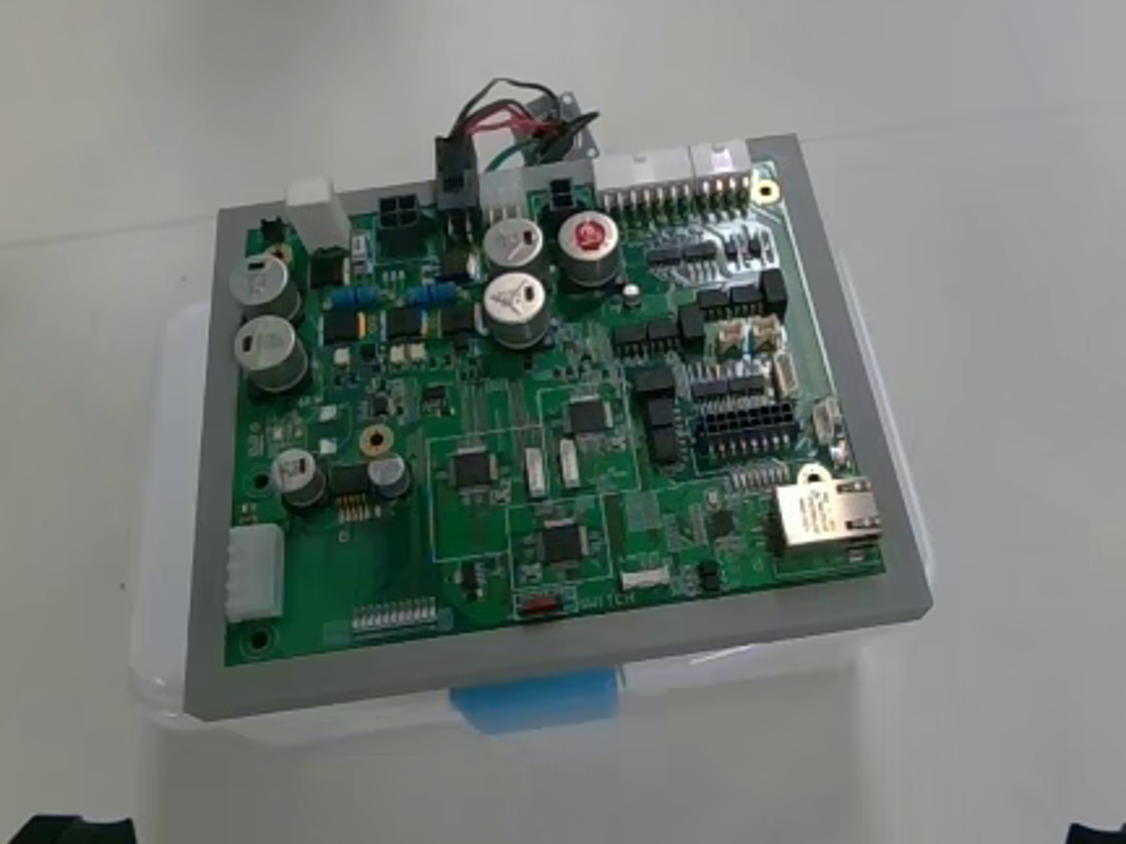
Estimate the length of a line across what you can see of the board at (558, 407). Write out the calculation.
Actual span ≈ 17.4 cm
Endpoints: (235, 444), (836, 376)
Apparent span = √((836 - 235)² + (444 - 376)²) = 605 px
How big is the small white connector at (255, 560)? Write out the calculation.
Actual span ≈ 2.5 cm
Endpoints: (255, 524), (255, 618)
Apparent span = 618 - 524 = 94 px
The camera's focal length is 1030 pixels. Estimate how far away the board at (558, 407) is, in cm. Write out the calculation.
Depth = focal length × actual span / apparent span = 1030 × 17.4 / 605 = 29.6 cm
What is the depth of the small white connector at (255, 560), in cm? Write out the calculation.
Depth = focal length × actual span / apparent span = 1030 × 2.5 / 94 = 27.4 cm
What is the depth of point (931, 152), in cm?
51.9
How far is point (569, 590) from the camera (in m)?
0.27
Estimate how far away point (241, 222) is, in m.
0.34
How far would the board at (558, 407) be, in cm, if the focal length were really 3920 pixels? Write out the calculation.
Depth = focal length × actual span / apparent span = 3920 × 17.4 / 605 = 112.7 cm
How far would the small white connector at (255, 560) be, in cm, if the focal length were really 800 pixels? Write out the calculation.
Depth = focal length × actual span / apparent span = 800 × 2.5 / 94 = 21.3 cm
